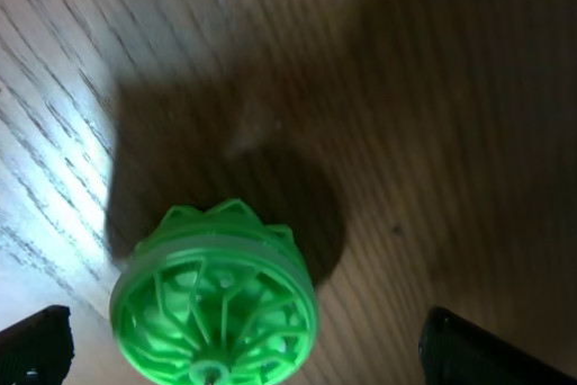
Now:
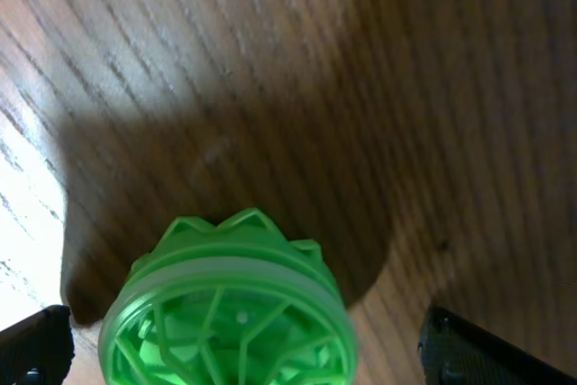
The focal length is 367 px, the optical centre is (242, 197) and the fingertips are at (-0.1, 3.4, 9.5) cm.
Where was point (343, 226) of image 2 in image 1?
[310, 213]
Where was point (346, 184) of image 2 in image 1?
[312, 178]
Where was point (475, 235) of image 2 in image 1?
[420, 220]
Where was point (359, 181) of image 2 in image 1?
[322, 177]
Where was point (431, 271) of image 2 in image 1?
[385, 251]
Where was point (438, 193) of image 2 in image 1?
[387, 184]
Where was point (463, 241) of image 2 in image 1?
[411, 225]
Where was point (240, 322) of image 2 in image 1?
[223, 286]
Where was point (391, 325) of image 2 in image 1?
[355, 298]
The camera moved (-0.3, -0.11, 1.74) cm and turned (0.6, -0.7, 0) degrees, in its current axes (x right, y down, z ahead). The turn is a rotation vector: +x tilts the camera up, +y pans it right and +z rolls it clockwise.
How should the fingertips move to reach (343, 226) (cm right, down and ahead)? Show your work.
In image 1: (310, 213)
Lens distortion: small
Corrected for the turn = (310, 213) rotated by (-0.6, 0.7, 0) degrees = (315, 217)
Disparity in x = 315 − 343 = -28 px
Pixels from centre = 315 − 242 = 73 px
Depth = (focal length × move right − pixels from centre × move ahead) ÷ disparity = (367 × (-0.3) − 73 × 1.74) ÷ (-28) = (-110.1 − 127.02) ÷ (-28) = -237.12 ÷ (-28) = 8.5 cm
Right of the camera = (x − centre x) × depth ÷ focal length = (343 − 242) × 8.5 ÷ 367 = 2.3 cm
Down from the camera = (y − centre y) × depth ÷ focal length = (226 − 197) × 8.5 ÷ 367 = 0.7 cm
Offset = (right, down, depth) − fingertips = (2.3, 0.7, 8.5) − (-0.1, 3.4, 9.5) = (2.4, -2.7, -1.0) cm
Between the fingers? no
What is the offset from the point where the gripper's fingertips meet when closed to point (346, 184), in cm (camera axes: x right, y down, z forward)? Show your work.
In image 1: (312, 178)
Lens distortion: small
Corrected for the turn = (312, 178) rotated by (-0.6, 0.7, 0) degrees = (317, 182)
Disparity in x = 317 − 346 = -29 px
Pixels from centre = 317 − 242 = 75 px
Depth = (focal length × move right − pixels from centre × move ahead) ÷ disparity = (367 × (-0.3) − 75 × 1.74) ÷ (-29) = (-110.1 − 130.5) ÷ (-29) = -240.6 ÷ (-29) = 8.3 cm
Right of the camera = (x − centre x) × depth ÷ focal length = (346 − 242) × 8.3 ÷ 367 = 2.4 cm
Down from the camera = (y − centre y) × depth ÷ focal length = (184 − 197) × 8.3 ÷ 367 = -0.3 cm
Offset = (right, down, depth) − fingertips = (2.4, -0.3, 8.3) − (-0.1, 3.4, 9.5) = (2.5, -3.7, -1.2) cm
Between the fingers? no
